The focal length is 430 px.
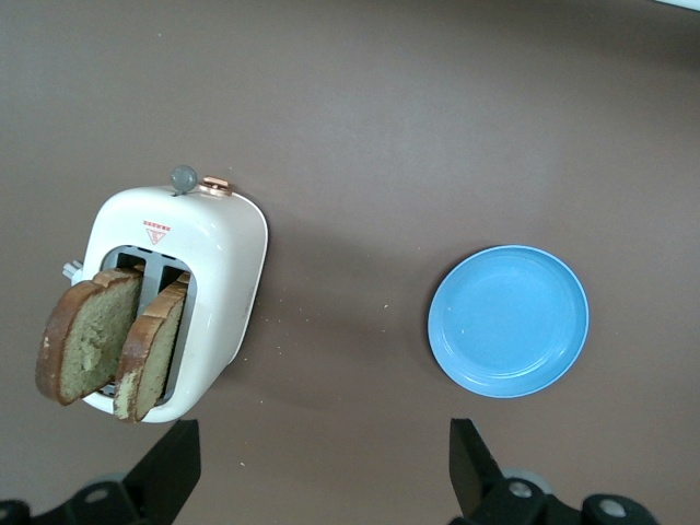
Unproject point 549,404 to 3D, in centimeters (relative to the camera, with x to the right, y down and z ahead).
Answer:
(26.4, 18.5, 56.8)

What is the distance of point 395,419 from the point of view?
57.5 centimetres

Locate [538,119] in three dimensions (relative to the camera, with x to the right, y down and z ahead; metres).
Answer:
(0.220, -0.175, 0.501)

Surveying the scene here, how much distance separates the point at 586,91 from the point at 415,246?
271mm

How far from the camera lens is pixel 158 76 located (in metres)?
0.50

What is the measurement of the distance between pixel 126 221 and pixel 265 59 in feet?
0.84

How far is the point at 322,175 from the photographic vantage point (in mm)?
516

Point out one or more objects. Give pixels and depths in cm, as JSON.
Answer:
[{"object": "white toaster", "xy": [209, 252], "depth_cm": 37.1}, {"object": "blue plate", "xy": [509, 321], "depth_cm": 54.1}]

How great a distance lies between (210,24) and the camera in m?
0.48

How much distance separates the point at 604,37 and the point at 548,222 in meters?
0.22

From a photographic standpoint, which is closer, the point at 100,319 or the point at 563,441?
the point at 100,319

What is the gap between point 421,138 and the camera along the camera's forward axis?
50.6 centimetres

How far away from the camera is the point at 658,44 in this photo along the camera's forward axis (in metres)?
0.48

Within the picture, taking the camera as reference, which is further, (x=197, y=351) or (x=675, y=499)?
(x=675, y=499)

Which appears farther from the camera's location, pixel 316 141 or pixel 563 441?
pixel 563 441

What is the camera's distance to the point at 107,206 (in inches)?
14.45

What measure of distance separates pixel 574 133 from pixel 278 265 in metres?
0.39

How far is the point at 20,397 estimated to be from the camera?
0.57 metres
